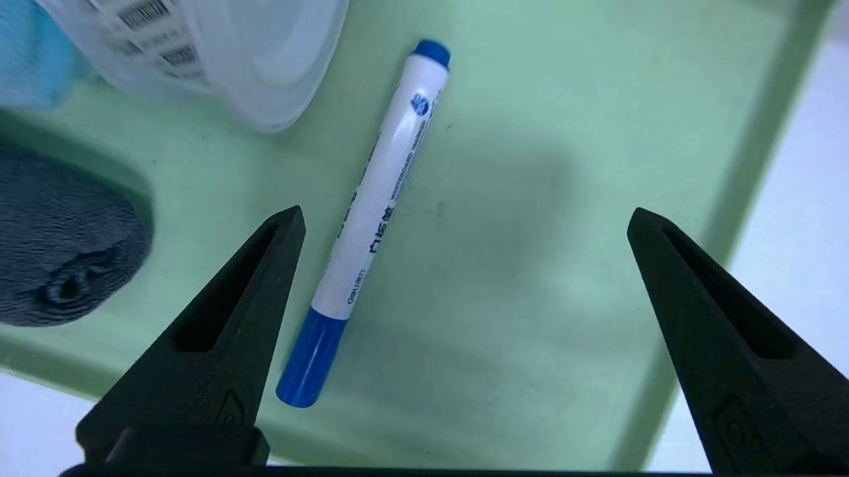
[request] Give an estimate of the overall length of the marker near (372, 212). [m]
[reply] Around 0.146 m, longest side.
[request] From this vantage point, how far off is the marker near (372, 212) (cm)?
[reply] Looks like 16.3 cm.
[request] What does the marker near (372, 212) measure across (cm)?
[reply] That'd be about 1.5 cm.
